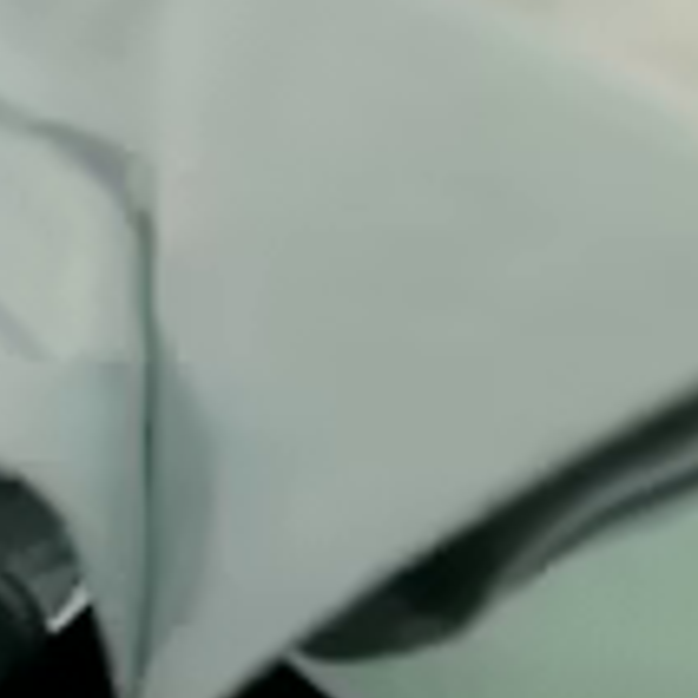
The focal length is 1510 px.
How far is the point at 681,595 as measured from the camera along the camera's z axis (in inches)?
13.71

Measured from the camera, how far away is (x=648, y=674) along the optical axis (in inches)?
13.85

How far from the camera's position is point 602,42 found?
0.349 meters

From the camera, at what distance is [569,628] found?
0.359 m

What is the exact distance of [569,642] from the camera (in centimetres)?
35.9

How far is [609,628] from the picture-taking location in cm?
35.6
